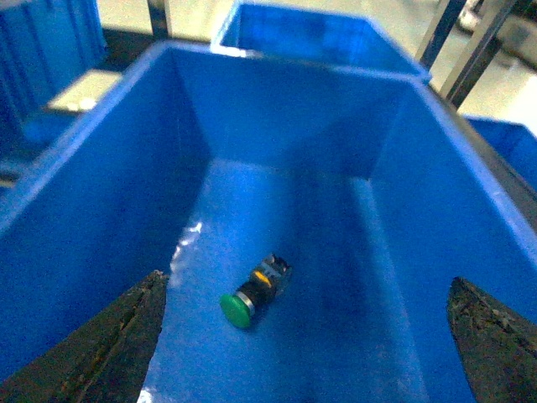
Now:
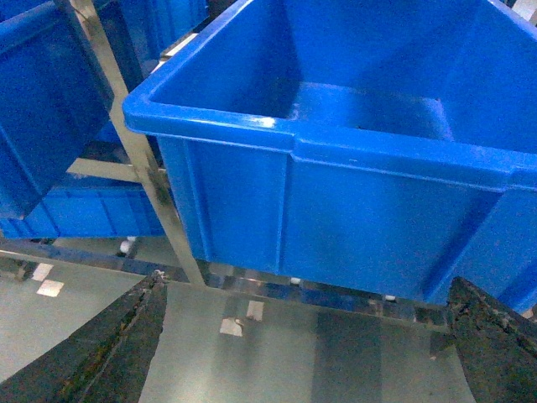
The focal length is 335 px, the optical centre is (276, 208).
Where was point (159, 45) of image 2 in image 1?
[28, 106]
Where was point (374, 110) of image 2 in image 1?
[296, 200]
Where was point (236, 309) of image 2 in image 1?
hidden
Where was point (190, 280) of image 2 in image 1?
hidden
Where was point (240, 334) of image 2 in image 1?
out of view
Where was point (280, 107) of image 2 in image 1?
[180, 201]
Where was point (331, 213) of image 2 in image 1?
out of view
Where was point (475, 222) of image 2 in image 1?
out of view
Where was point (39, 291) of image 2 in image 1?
out of view
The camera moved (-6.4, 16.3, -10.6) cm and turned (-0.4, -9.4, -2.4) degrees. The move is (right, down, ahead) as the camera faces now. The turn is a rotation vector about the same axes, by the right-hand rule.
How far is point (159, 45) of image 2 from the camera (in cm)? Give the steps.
In image 1: (28, 106)
Lens distortion: small
Corrected for the turn = (28, 106) rotated by (0.4, 9.4, 2.4) degrees = (108, 105)
Disparity in y = 105 - 45 = 60 px
Pixels from centre = 105 - 208 = -103 px
Depth = (focal length * move down - pixels from centre * move ahead) / disparity = (335 * 16.3 - (-103) * (-10.6)) / 60 = (5460.5 - 1091.8) / 60 = 4368.7 / 60 = 72.8 cm
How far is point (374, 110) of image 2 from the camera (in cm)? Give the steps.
In image 1: (296, 200)
Lens distortion: small
Corrected for the turn = (296, 200) rotated by (0.4, 9.4, 2.4) degrees = (353, 199)
Disparity in y = 199 - 110 = 89 px
Pixels from centre = 199 - 208 = -9 px
Depth = (focal length * move down - pixels from centre * move ahead) / disparity = (335 * 16.3 - (-9) * (-10.6)) / 89 = (5460.5 - 95.4) / 89 = 5365.1 / 89 = 60.3 cm
